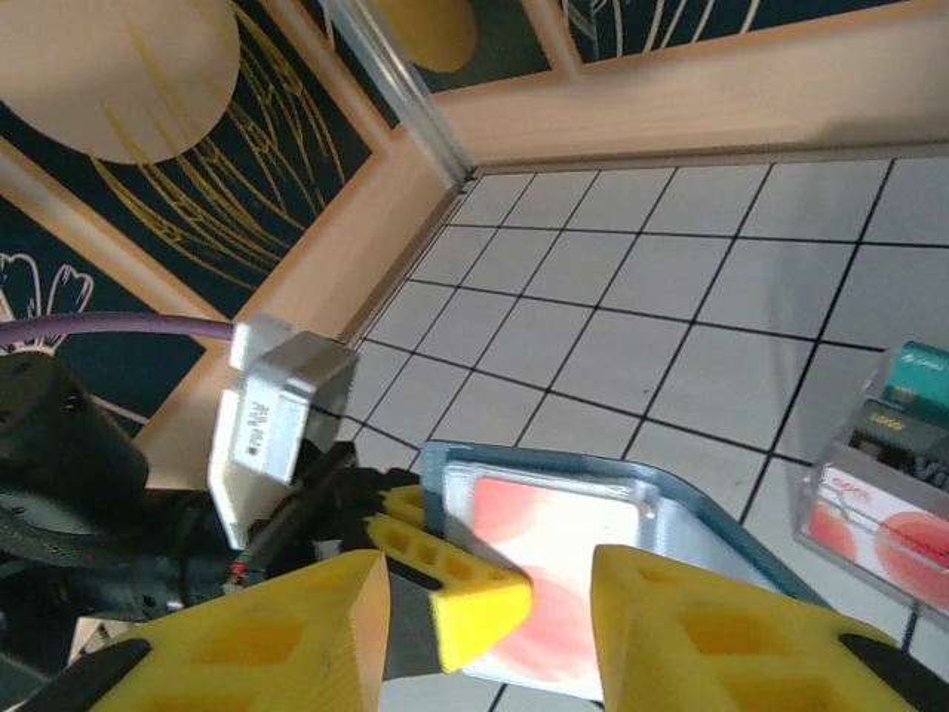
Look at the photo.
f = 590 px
The red blotch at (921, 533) lands on which side, right or left, if the image is flipped side-to-side?
left
Which side of the red blotch is the inner side, facing the whitish-pink credit card at (541, 530), in the image, left or right?
left
Would the red blotch need a longer hook than the whitish-pink credit card at (541, 530) to pull it in to the camera?
yes
If the whitish-pink credit card at (541, 530) and the red blotch were towed in a line straight toward the camera, would the red blotch be in front?
no
